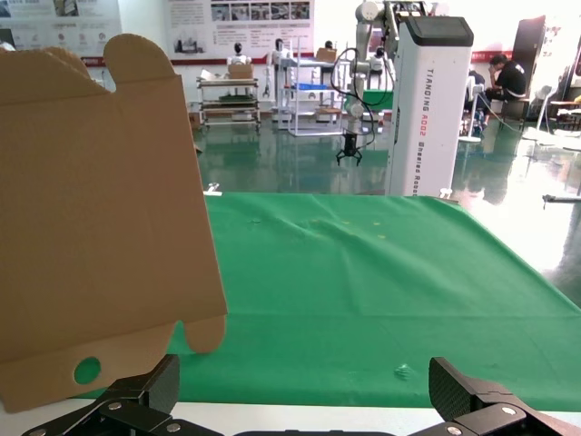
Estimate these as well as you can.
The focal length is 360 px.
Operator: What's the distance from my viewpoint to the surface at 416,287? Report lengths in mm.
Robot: 488 mm
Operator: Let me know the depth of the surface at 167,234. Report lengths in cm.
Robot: 28.9 cm
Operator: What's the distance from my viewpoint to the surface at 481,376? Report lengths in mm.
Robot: 338 mm
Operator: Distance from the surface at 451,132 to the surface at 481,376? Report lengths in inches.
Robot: 67.3 in
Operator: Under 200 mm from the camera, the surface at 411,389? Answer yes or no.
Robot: no
